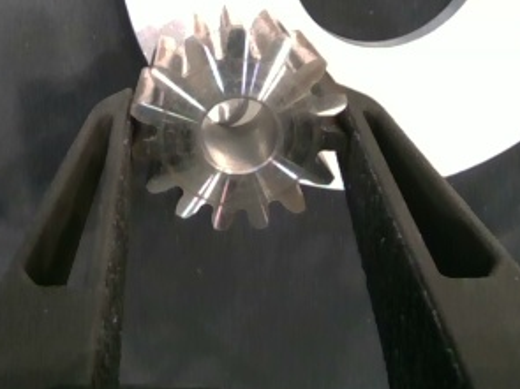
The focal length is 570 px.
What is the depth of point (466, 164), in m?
0.164
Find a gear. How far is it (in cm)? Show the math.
Pixel: (237, 95)
Opposite edges: (132, 102), (321, 133)
Size in the image = √((321 − 132)² + (133 − 102)²) = 192 px
Physical size ≈ 3.6 cm
Distance = focal length × physical size / size in the image = 570 × 3.6 / 192 = 10.7 cm
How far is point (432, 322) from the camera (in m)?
0.071
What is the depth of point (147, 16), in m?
0.149
